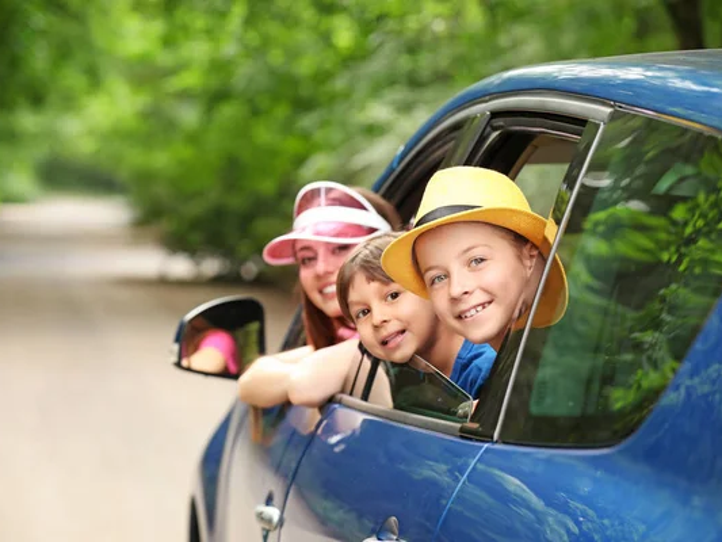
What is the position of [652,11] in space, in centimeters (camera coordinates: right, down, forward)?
(172, -153, 877)

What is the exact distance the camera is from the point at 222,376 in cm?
366

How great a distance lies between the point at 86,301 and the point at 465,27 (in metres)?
12.3

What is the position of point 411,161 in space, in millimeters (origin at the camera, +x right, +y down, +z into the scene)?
(110, -239, 3259)

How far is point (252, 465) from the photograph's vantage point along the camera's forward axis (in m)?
3.43

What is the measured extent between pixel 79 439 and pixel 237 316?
680 centimetres

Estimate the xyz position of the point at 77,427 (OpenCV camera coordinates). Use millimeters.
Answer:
(-2037, 1126, 10657)

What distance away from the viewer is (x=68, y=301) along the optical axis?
22077 millimetres

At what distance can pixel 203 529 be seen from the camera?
4.11 m

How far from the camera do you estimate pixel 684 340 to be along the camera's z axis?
1.59 m

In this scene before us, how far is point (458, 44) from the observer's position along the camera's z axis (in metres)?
11.1

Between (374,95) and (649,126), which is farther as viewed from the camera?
(374,95)

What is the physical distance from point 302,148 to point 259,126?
2.51 feet

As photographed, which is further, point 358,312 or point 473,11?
point 473,11

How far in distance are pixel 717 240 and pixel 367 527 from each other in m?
0.89

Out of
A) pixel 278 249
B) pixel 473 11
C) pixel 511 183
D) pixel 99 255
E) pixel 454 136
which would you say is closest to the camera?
pixel 511 183

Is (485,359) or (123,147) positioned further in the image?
(123,147)

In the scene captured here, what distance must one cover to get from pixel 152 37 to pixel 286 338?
23034 millimetres

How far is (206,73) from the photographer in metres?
20.1

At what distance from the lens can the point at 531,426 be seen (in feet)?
6.15

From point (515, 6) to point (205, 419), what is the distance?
3.92 metres

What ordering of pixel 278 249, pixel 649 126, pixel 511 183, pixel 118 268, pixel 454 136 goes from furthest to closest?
1. pixel 118 268
2. pixel 278 249
3. pixel 454 136
4. pixel 511 183
5. pixel 649 126

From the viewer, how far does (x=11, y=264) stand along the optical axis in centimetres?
3165
